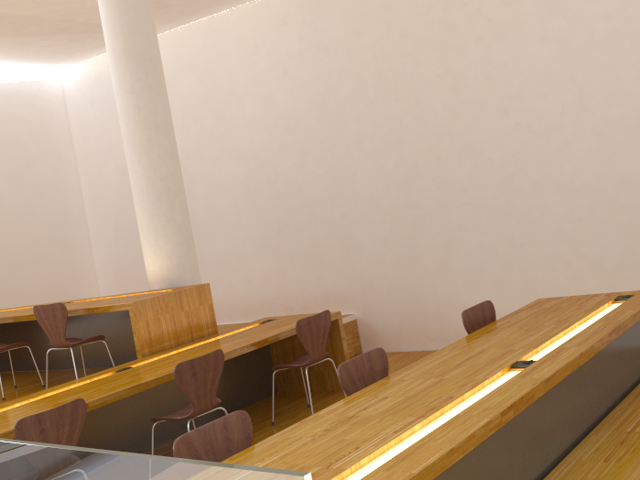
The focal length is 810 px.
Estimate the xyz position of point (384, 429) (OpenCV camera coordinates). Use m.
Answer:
(0.22, 0.64, 2.78)

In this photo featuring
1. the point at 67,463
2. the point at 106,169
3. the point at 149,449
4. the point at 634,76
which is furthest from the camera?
the point at 106,169

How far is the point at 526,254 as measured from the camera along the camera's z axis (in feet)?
21.4

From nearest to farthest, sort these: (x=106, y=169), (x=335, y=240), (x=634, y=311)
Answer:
(x=634, y=311), (x=335, y=240), (x=106, y=169)

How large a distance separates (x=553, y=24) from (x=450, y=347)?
325cm

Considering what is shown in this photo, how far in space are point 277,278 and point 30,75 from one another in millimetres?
4050

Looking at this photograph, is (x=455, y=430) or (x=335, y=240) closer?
(x=455, y=430)

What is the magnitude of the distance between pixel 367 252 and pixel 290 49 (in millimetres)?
2054

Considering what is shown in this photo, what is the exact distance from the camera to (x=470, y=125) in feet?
21.8

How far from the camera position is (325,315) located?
555 cm

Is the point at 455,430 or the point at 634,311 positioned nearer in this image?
the point at 455,430

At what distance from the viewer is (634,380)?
3.92 metres

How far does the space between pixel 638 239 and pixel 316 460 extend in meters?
4.19

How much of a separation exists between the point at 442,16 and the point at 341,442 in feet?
15.6

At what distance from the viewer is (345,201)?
7476mm

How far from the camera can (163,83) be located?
662 cm

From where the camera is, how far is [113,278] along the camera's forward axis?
9584 mm

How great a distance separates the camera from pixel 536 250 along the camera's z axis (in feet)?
21.2

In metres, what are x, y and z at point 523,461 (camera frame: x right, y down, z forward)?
(0.70, 0.76, 2.86)

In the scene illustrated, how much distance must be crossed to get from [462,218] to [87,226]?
4.96 m

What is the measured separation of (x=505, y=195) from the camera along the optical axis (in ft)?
21.5

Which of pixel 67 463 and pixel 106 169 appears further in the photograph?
pixel 106 169

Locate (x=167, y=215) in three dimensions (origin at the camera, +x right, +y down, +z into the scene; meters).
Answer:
(-1.23, -0.20, 6.51)
